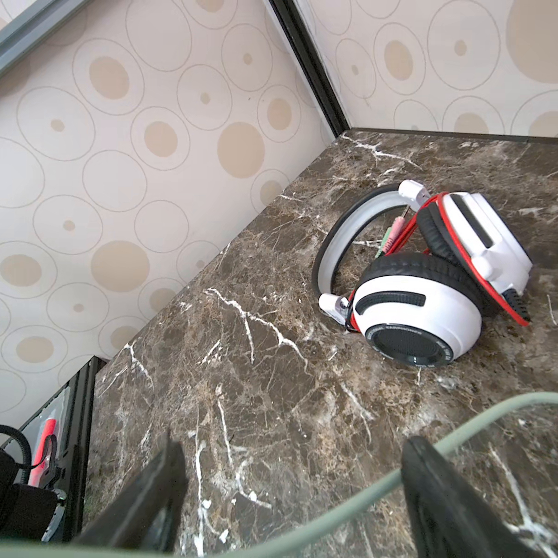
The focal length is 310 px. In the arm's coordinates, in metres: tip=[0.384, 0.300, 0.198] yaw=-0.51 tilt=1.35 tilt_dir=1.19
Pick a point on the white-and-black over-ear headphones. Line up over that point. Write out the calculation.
White-and-black over-ear headphones: at (419, 303)
Where the gripper would land: (438, 556)
Error right in the image ≈ 0.047 m (measured in the arm's xy plane; from this camera angle, the point appears left of the landing spot)
Error up in the image ≈ 0.113 m
Image right, in the arm's axes = (cos(yaw), sin(yaw)) = (cos(-0.51), sin(-0.51)) = (0.873, -0.488)
Image up, in the arm's axes = (-sin(yaw), cos(yaw)) = (0.488, 0.873)
Move = error right × image right + error up × image up = 0.047 × (0.873, -0.488) + 0.113 × (0.488, 0.873) = (0.096, 0.076) m
Goal = tip + move = (0.384, 0.300) + (0.096, 0.076) = (0.480, 0.376) m
Distance to move = √(0.096² + 0.076²) = 0.122 m
Already lined up (within 0.02 m)? 0.122 ≥ 0.02, so no
